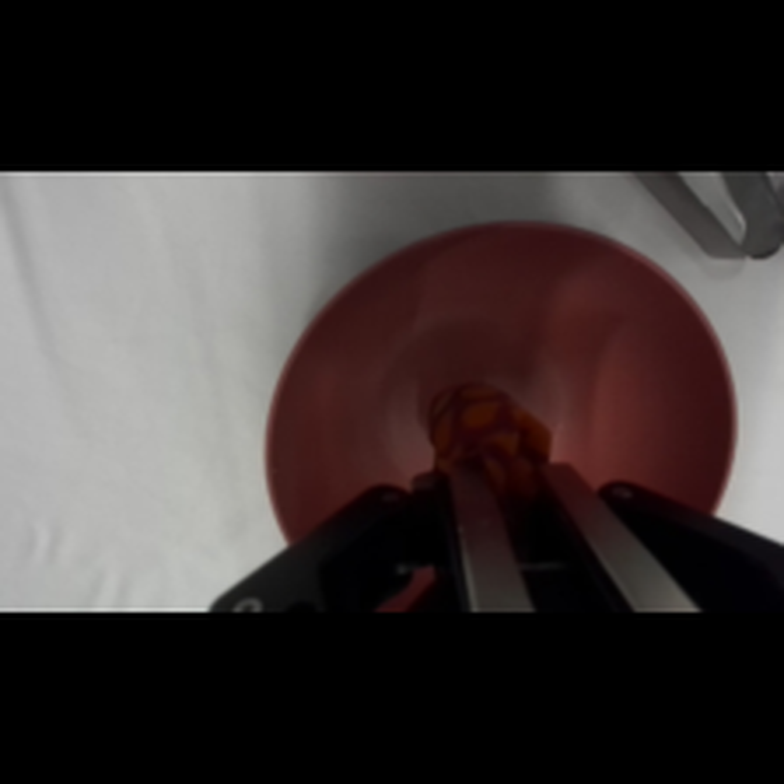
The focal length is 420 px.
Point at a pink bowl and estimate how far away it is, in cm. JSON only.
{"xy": [631, 383], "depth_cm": 18.6}
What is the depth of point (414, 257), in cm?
14.4
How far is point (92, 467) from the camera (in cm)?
22.2
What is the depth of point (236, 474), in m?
0.22
